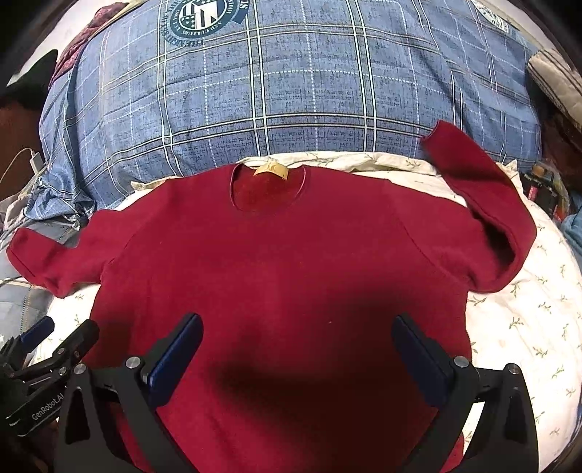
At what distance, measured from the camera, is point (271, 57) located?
23.3cm

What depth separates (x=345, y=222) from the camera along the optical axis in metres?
0.216

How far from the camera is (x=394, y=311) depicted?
5.63 inches

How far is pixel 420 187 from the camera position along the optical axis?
263 millimetres

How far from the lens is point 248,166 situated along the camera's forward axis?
0.302 meters

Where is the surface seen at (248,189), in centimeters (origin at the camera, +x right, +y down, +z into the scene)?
(-5.9, -7.5, 27.5)

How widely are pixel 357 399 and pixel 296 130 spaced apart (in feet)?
1.036

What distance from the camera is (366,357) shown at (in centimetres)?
12.6

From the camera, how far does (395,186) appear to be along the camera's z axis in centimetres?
25.2

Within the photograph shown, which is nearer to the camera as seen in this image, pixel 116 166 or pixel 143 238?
pixel 143 238

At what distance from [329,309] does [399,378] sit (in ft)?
0.229

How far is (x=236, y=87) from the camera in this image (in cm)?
25.6

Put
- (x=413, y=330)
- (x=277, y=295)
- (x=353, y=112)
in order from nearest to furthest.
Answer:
(x=413, y=330) → (x=277, y=295) → (x=353, y=112)

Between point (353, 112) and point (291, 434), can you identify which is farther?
point (353, 112)

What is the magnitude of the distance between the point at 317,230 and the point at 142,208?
9.79 inches

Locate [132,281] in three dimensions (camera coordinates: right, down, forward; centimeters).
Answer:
(-17.1, 3.5, 19.0)

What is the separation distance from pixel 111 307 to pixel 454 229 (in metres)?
0.364

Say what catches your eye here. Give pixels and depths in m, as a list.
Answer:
- big blue plaid duvet [291,91]: 0.259 m
